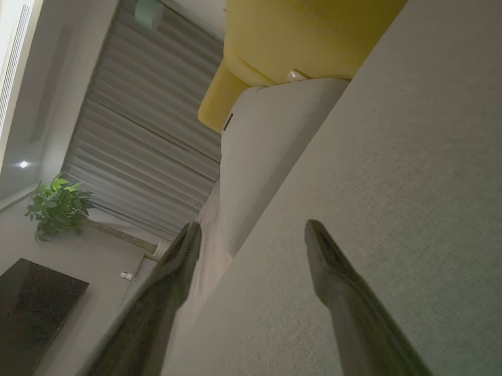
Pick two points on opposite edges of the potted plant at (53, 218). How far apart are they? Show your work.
Physical span ≈ 77.1 cm
Endpoints: (43, 240), (71, 182)
Span in pixels = sqrt((71 - 43)^2 + (240 - 182)^2) = 64 px
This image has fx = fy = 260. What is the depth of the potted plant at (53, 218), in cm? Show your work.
Depth = focal length * physical span / span in pixels = 260 * 77.1 / 64 = 313.2 cm
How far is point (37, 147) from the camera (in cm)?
341.8
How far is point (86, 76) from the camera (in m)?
3.208
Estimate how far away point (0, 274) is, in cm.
240.6
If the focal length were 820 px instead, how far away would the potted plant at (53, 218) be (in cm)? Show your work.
Depth = focal length * physical span / span in pixels = 820 * 77.1 / 64 = 987.8 cm
